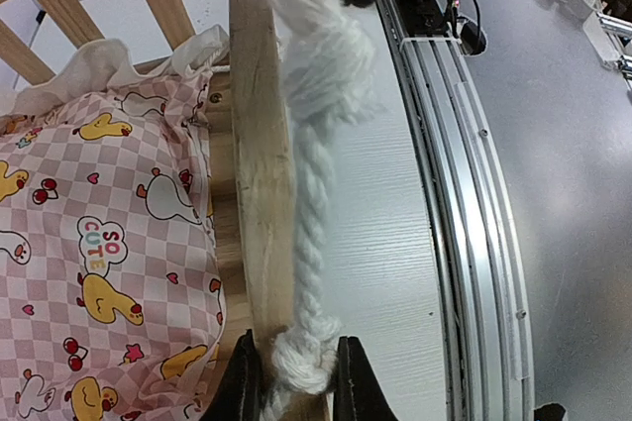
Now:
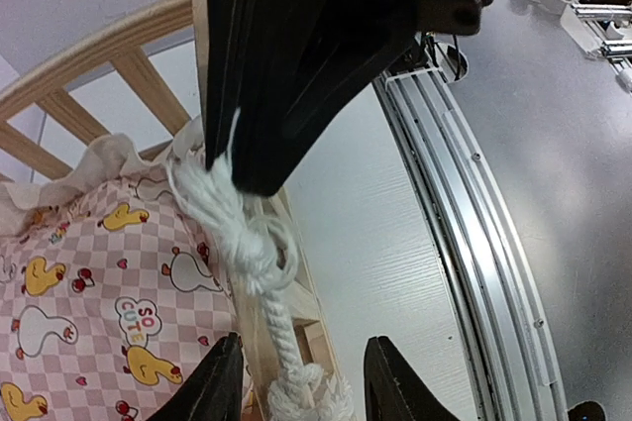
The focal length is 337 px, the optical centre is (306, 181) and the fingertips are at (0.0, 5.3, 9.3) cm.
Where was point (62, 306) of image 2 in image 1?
[18, 219]
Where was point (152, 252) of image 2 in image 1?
[128, 169]
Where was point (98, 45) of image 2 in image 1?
out of view
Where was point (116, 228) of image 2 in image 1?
[93, 138]
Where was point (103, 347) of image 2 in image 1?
[57, 272]
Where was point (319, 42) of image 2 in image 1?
out of view
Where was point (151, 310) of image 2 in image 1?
[117, 235]
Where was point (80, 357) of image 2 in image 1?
[30, 281]
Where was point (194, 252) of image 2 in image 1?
[176, 177]
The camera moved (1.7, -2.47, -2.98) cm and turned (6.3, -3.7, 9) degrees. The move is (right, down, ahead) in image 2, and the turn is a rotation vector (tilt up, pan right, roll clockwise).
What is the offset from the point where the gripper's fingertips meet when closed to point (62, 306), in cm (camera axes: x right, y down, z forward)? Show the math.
In image 1: (18, 219)
Lens distortion: too large to triangulate
Depth by eye: about 20.6 cm
Right of the camera: about -19.4 cm
Down from the camera: about 10.0 cm
From the fingertips = (right, down, depth) - fingertips = (-19.4, 10.0, 20.6) - (0.0, 5.3, 9.3) = (-19.4, 4.7, 11.3) cm
Between the fingers? no
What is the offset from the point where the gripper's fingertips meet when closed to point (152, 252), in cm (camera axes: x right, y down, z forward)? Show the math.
In image 1: (128, 169)
Lens distortion: too large to triangulate
Depth by eye: about 26.0 cm
Right of the camera: about -13.1 cm
Down from the camera: about 6.0 cm
From the fingertips = (right, down, depth) - fingertips = (-13.1, 6.0, 26.0) - (0.0, 5.3, 9.3) = (-13.1, 0.7, 16.7) cm
Between the fingers? no
